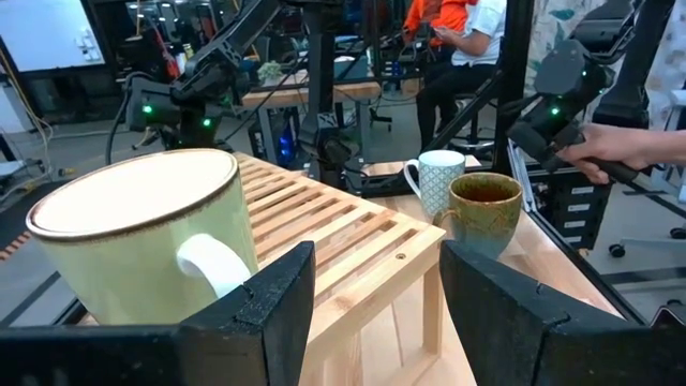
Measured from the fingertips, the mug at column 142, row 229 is 3.9 in away.
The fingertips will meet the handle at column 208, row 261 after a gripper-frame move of 2.6 in left, 0.6 in down and 0.9 in forward.
